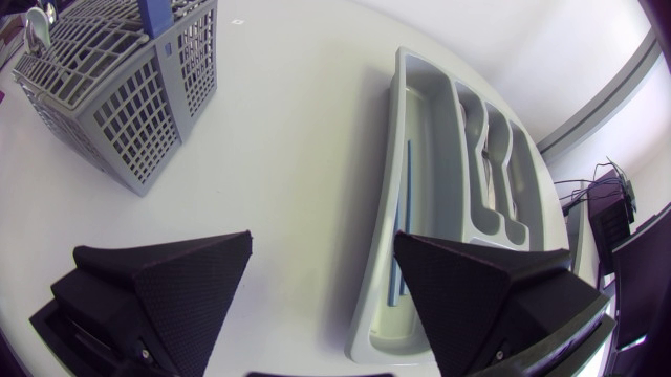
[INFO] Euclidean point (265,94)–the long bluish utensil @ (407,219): 203 millimetres
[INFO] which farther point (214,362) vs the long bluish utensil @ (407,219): the long bluish utensil @ (407,219)
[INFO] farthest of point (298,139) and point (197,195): point (298,139)
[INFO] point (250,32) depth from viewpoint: 302 millimetres
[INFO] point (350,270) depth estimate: 191 millimetres
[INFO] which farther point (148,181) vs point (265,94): point (265,94)
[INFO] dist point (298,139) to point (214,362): 219 millimetres
